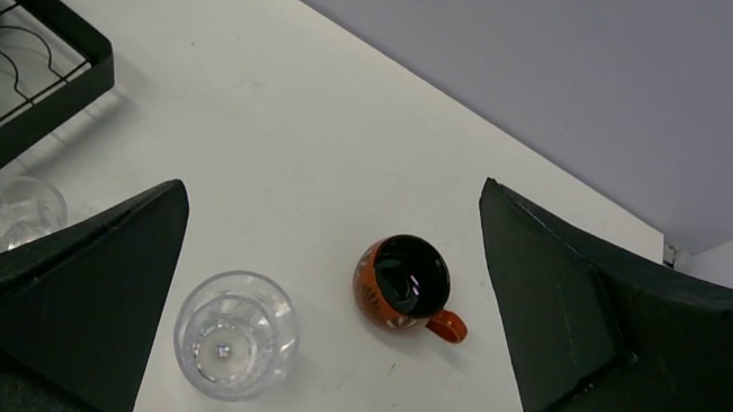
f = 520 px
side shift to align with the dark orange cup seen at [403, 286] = 54 millimeters to the right
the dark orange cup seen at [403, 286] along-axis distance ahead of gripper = 114 millimeters
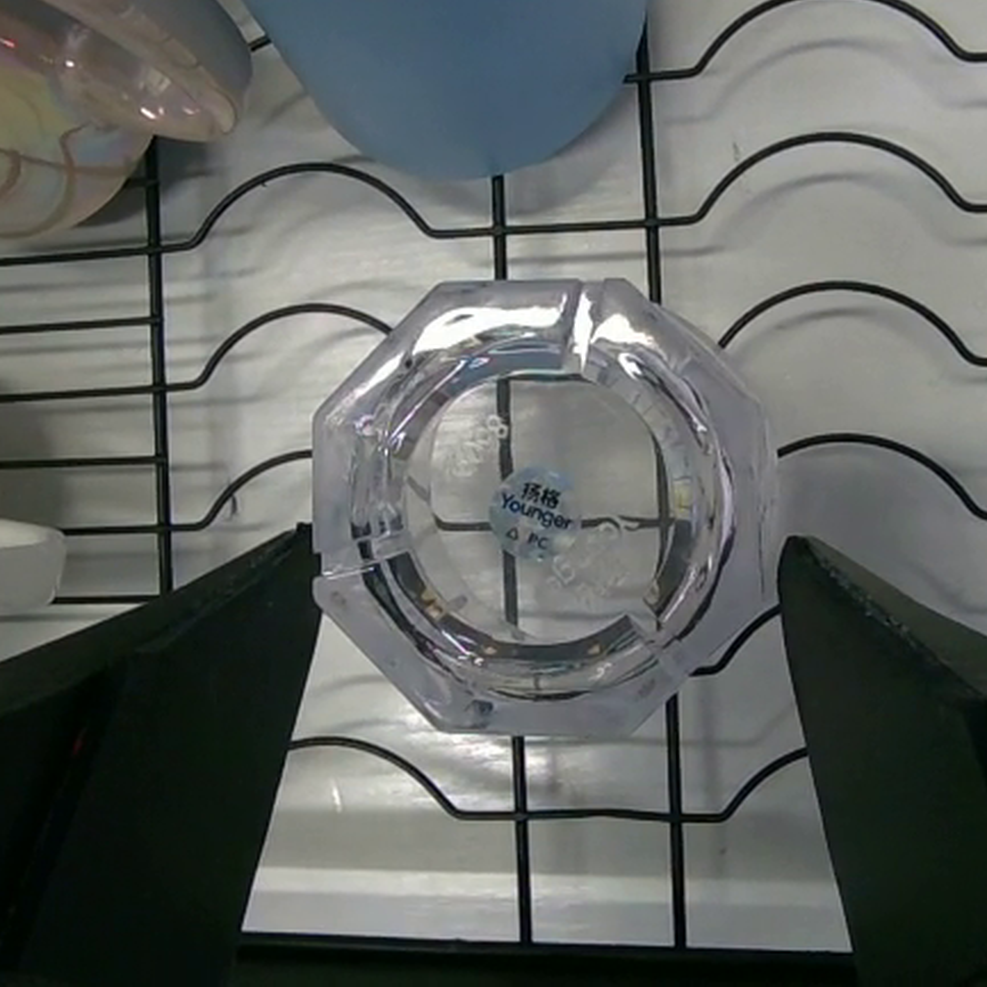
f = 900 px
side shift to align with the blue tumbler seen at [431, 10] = 21 millimeters to the left
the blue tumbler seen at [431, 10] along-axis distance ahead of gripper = 70 millimeters
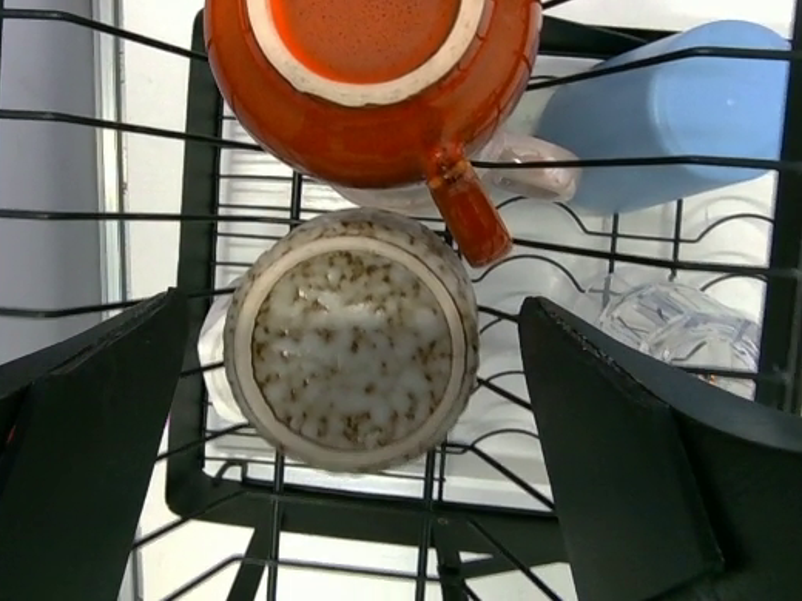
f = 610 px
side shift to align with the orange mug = 4 millimeters to the right
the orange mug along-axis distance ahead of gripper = 33 millimeters
